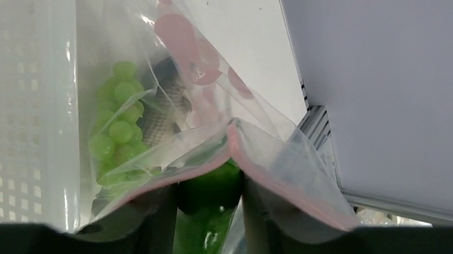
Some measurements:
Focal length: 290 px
pixel of the green grapes = column 121, row 130
